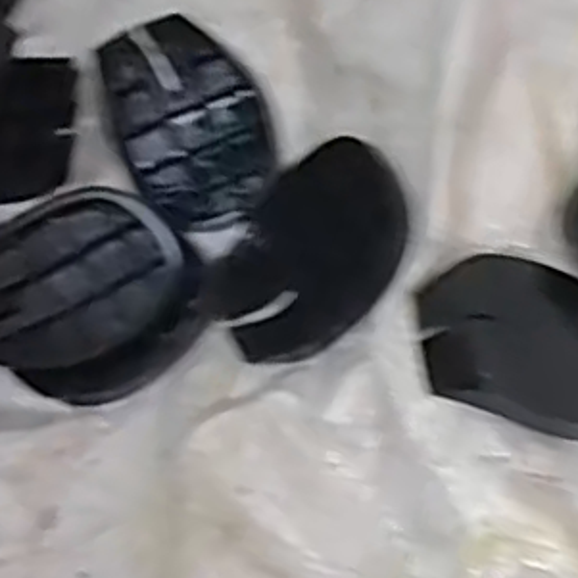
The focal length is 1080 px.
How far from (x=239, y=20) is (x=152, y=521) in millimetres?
283

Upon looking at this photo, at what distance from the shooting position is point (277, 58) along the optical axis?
0.608 metres

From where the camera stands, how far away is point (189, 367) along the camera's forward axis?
59.2 centimetres

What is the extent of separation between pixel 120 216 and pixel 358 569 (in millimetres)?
240

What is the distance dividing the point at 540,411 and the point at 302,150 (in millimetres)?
194

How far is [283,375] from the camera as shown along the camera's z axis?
559 millimetres

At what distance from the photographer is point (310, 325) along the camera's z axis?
57.0 centimetres

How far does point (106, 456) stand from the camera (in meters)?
0.564

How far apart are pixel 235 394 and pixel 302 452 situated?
0.053m

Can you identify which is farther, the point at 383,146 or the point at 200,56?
the point at 200,56

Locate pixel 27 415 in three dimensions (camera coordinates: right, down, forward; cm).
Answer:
(-13.7, 6.7, 57.5)

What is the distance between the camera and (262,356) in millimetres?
571

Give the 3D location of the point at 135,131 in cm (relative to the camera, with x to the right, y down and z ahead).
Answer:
(-8.9, -9.1, 63.7)

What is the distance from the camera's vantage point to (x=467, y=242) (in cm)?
54.1

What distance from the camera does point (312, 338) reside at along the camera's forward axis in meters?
0.567

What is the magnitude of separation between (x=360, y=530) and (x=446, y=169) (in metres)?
0.181

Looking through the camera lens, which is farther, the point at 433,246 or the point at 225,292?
the point at 225,292

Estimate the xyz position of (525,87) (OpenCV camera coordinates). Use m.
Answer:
(0.123, -0.105, 0.561)

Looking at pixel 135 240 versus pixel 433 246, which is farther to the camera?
pixel 135 240

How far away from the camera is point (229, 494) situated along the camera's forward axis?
51.8cm

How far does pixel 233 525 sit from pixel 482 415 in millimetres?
128
